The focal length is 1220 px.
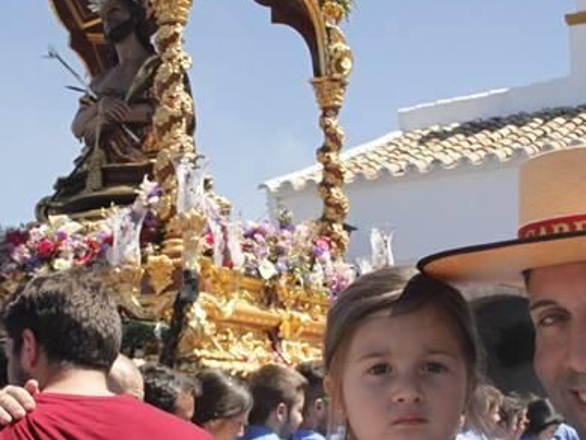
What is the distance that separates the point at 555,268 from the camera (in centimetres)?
207

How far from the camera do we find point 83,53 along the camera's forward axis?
10.1m

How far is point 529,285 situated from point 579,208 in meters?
0.17

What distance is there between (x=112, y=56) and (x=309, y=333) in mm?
2641

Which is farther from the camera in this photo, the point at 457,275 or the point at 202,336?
the point at 202,336

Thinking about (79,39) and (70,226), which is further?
(79,39)

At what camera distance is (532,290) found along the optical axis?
2.12m

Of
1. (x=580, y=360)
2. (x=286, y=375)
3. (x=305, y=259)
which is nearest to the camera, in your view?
(x=580, y=360)

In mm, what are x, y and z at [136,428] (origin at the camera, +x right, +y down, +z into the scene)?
(-369, 492, 2842)

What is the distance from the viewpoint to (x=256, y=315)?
8.08 meters

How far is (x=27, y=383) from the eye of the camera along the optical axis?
3.22 metres

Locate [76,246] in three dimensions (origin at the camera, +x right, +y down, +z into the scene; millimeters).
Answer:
(-1391, 169, 7790)

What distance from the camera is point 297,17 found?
9.98 meters

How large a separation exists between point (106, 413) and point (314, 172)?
17578 mm

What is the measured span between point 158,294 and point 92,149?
1.68 meters

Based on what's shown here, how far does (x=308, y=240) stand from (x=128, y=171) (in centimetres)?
143

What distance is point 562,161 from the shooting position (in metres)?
2.11

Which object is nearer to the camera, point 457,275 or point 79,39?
point 457,275

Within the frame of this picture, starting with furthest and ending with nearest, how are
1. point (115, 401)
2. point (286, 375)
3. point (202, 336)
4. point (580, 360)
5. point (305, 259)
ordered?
point (305, 259), point (202, 336), point (286, 375), point (115, 401), point (580, 360)

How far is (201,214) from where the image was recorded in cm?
763

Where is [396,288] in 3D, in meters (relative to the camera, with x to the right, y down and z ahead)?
(0.19, 0.12, 2.22)

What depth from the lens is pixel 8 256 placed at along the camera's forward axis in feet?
26.2

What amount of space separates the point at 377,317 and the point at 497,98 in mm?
20818
